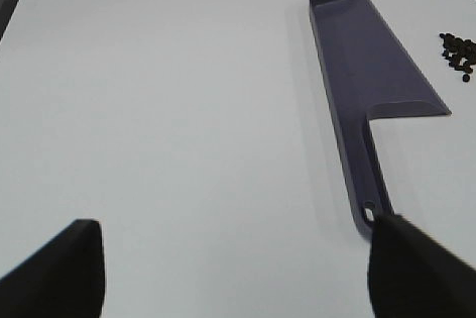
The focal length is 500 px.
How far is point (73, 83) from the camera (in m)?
0.53
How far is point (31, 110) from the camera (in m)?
0.50
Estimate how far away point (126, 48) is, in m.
0.56
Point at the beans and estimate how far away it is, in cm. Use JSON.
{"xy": [463, 51], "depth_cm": 53.1}
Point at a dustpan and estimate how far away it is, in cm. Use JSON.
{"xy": [367, 83], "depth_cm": 50.6}
